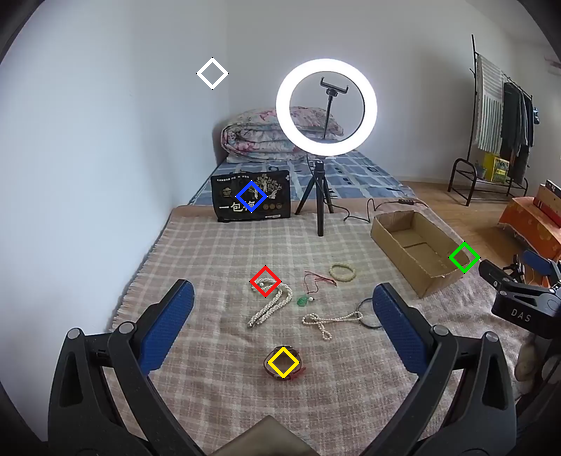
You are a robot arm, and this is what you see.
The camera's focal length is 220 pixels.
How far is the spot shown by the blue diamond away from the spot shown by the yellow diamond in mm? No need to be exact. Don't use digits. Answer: four hundred sixty-one millimetres
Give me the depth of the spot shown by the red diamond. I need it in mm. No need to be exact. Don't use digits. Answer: four hundred forty-four millimetres
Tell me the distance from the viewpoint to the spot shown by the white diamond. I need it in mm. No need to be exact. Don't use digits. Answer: one thousand twenty-one millimetres
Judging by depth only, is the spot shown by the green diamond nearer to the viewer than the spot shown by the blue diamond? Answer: yes
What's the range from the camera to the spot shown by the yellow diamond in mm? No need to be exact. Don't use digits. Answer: two hundred eighty-nine millimetres
